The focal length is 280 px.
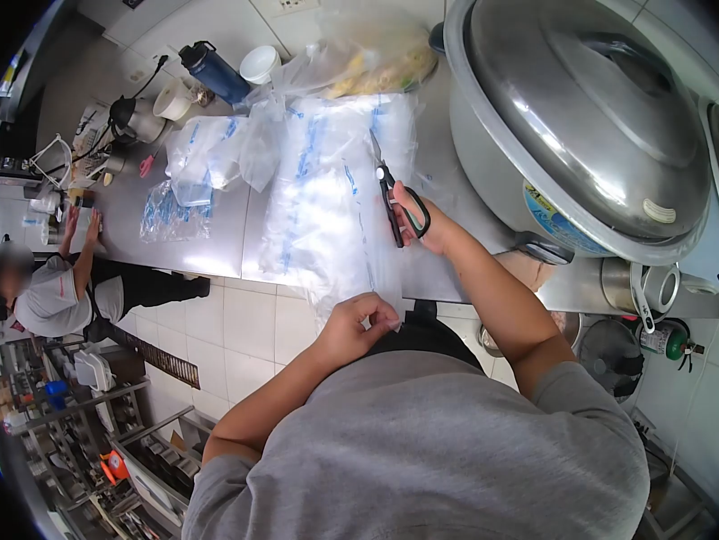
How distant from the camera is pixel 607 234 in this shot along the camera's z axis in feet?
0.617

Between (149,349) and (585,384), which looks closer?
(585,384)

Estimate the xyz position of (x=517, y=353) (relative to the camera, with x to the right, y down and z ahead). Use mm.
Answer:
(213, 113, 317)

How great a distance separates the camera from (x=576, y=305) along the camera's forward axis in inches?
16.40

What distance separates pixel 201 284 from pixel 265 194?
1306 millimetres

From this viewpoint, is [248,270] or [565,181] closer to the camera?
[565,181]

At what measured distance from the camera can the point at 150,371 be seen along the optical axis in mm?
1833

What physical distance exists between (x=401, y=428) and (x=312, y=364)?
0.182 metres

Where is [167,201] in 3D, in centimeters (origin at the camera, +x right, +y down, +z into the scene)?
(-55.9, -20.1, 64.0)

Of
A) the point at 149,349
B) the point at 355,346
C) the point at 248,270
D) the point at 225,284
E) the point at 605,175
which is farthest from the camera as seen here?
the point at 149,349

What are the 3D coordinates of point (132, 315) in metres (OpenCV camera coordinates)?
(-2.093, 0.396, 1.861)

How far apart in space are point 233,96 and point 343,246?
0.526 m

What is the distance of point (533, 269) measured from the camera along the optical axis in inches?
16.92

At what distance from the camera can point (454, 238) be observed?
375 millimetres

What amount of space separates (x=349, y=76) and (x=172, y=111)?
0.594 m

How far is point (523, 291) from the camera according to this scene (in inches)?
12.97

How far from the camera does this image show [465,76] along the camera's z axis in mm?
219

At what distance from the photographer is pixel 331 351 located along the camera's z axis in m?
0.338

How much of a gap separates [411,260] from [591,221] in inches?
12.70

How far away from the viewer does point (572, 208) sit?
198mm

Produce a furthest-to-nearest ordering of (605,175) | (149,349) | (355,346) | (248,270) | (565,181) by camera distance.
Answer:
(149,349) → (248,270) → (355,346) → (565,181) → (605,175)

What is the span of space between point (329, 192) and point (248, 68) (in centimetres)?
43.9

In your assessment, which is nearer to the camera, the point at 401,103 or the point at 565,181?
the point at 565,181
